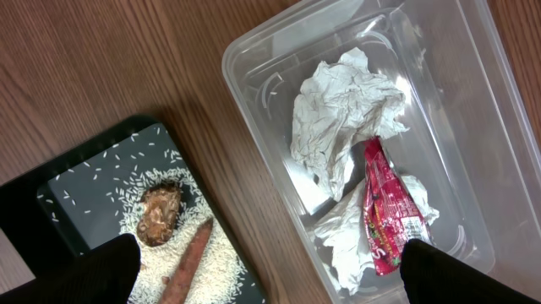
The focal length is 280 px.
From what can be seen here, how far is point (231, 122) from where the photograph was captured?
29.7 centimetres

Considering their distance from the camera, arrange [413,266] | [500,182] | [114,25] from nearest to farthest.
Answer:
[413,266] < [500,182] < [114,25]

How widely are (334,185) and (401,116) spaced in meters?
0.107

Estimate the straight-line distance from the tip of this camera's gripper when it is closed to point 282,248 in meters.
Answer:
0.236

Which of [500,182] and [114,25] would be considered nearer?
[500,182]

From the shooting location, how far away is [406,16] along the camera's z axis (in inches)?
10.90

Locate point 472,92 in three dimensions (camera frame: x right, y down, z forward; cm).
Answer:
(17.3, -5.2, 23.3)

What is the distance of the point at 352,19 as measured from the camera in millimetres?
273

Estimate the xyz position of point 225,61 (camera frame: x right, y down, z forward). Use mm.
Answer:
(-31, -61, 183)

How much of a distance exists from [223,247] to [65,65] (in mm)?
257

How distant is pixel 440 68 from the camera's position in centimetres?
27.1

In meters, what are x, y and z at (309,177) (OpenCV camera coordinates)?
(0.042, 0.028, 0.306)

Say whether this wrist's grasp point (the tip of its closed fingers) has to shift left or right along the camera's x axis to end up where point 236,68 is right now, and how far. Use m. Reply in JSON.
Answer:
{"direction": "left", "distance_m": 0.026}

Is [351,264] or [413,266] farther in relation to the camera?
[351,264]

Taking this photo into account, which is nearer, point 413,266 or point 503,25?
point 413,266

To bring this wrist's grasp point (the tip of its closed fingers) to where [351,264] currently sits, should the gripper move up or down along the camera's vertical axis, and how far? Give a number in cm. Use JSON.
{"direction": "down", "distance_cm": 8.7}

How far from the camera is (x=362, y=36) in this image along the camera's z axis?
0.938ft

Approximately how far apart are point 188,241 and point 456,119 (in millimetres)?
315

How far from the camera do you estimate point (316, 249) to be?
309 mm

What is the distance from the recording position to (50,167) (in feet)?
0.918

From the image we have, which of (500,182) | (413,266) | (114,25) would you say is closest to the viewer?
(413,266)

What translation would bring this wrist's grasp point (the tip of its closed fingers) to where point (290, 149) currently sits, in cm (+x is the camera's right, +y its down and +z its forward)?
(2.1, -3.7, 19.2)

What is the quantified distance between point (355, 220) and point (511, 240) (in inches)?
6.14

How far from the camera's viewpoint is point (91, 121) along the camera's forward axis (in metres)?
0.292

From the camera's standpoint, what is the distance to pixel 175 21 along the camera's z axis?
0.282 meters

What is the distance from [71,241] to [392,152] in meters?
0.372

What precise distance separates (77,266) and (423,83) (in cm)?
32.6
